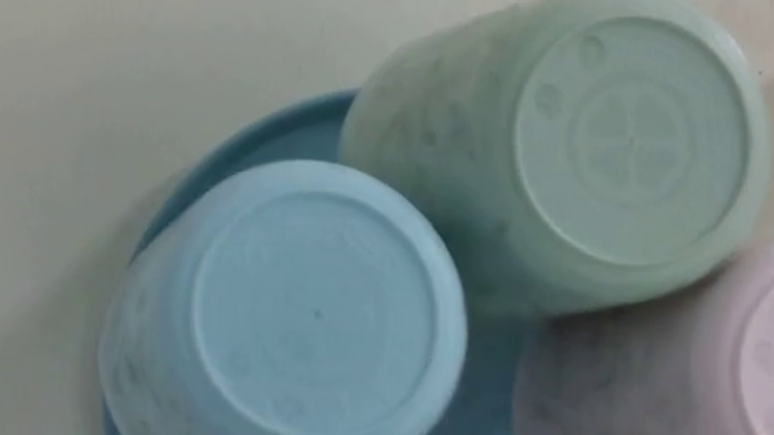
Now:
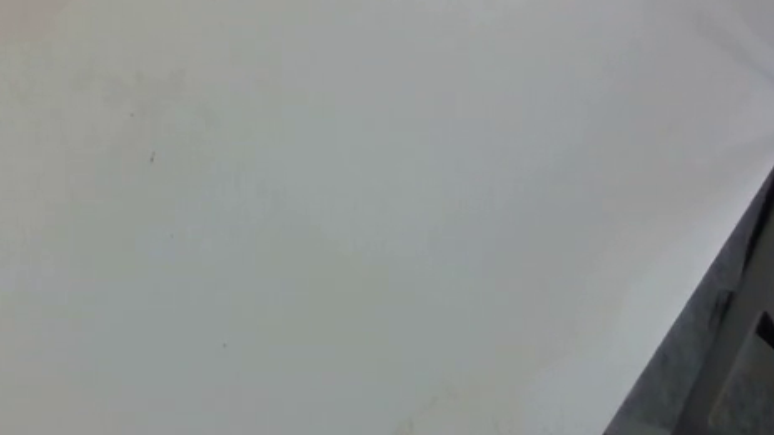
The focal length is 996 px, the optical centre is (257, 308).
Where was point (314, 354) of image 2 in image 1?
out of view
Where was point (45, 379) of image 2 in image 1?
out of view
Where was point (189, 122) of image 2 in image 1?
out of view
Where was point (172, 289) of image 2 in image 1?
out of view
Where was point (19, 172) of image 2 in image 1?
out of view
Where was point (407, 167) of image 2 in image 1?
out of view
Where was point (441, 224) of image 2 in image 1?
out of view
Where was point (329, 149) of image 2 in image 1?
out of view
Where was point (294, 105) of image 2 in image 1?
out of view
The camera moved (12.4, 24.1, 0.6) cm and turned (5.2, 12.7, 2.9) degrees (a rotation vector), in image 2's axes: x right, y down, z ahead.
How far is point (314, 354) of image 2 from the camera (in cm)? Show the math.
Same point in image 1: out of view, so can't triangulate
Depth by eye ≈ 33.7 cm
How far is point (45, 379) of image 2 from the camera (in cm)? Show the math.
Same point in image 1: out of view, so can't triangulate
Depth by eye ≈ 31.0 cm
